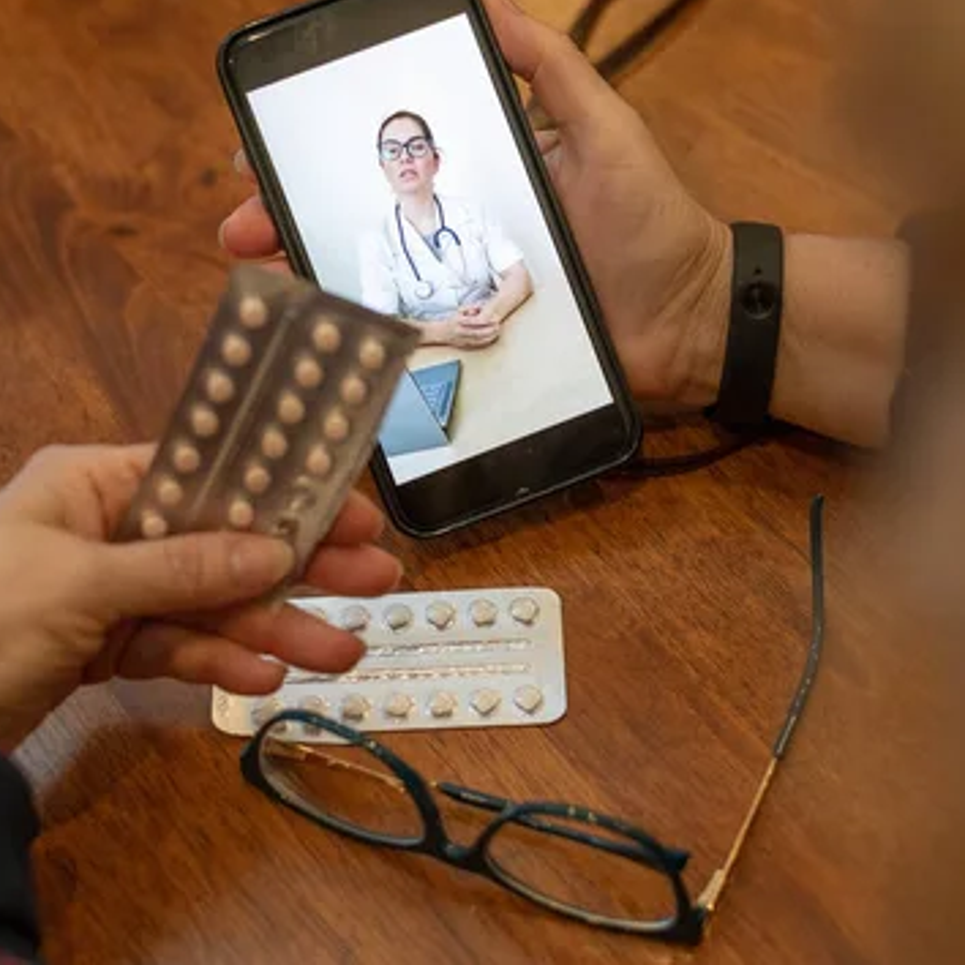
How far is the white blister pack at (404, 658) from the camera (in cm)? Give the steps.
Opposite edges: (211, 692), (566, 676)
True size ≈ 11.9 cm
Size in pixels = √((566 − 211)² + (692 − 676)²) = 355 px
Focal length ≈ 1340 px
Depth = focal length × true size ÷ size in pixels = 1340 × 11.9 ÷ 355 = 44.9 cm
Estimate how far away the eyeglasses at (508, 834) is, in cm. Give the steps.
Opposite edges: (242, 777), (825, 543)
True size ≈ 19.4 cm
Size in pixels = √((825 − 242)² + (777 − 543)²) = 628 px
Depth = focal length × true size ÷ size in pixels = 1340 × 19.4 ÷ 628 = 41.4 cm
